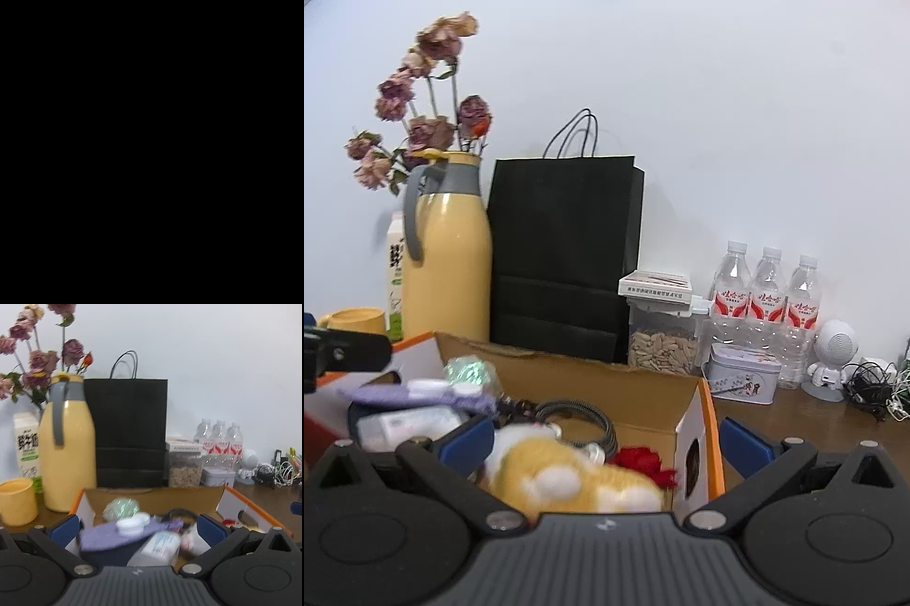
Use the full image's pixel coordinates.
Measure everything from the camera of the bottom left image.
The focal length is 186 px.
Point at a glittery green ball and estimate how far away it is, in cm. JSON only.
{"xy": [120, 507], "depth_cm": 32.7}
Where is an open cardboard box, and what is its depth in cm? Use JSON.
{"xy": [261, 515], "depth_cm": 27.5}
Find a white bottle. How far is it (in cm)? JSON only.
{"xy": [159, 548], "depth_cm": 20.4}
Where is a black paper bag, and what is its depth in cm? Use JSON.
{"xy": [129, 433], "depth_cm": 51.1}
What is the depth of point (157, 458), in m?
0.525
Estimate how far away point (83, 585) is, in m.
0.049
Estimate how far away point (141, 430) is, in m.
0.507
